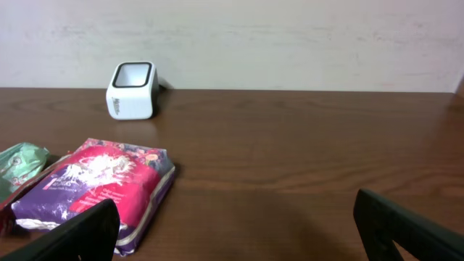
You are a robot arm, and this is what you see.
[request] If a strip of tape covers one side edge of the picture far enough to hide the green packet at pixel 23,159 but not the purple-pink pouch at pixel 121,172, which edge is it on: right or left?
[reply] Left
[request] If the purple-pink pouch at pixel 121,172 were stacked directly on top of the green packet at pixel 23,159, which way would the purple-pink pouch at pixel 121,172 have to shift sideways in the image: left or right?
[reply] Left
